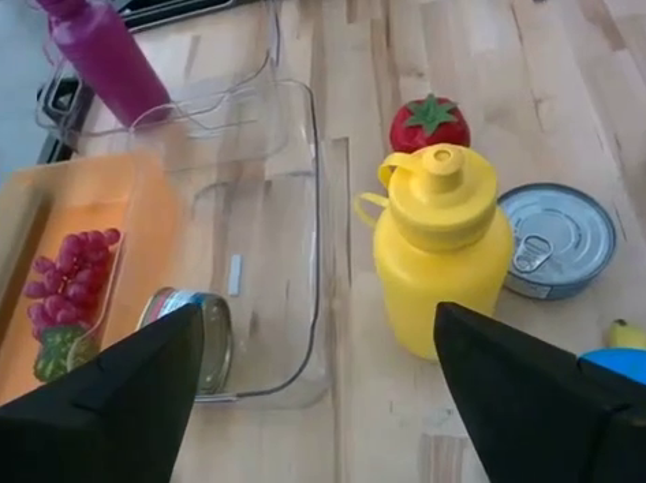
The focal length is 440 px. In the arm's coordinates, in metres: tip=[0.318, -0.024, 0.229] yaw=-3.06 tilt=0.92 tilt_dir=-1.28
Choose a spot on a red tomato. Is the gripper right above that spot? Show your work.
Red tomato: at (428, 122)
Spot straight below the gripper: (391, 439)
Gap right in the image: about 0.064 m
Gap up in the image: about 0.231 m
Image right, in the arm's axes = (cos(yaw), sin(yaw)) = (cos(-3.06), sin(-3.06)) = (-0.997, -0.082)
Image up, in the arm's axes = (-sin(yaw), cos(yaw)) = (0.082, -0.997)
Move = gap right * image right + gap up * image up = 0.064 * (-0.997, -0.082) + 0.231 * (0.082, -0.997) = (-0.045, -0.236) m
Target = tip + move = (0.318, -0.024) + (-0.045, -0.236) = (0.273, -0.260) m
Length of the move = sqrt((-0.045)^2 + (-0.236)^2) = 0.240 m
Lined up (within 0.02 m)? 0.240 >= 0.02, so no
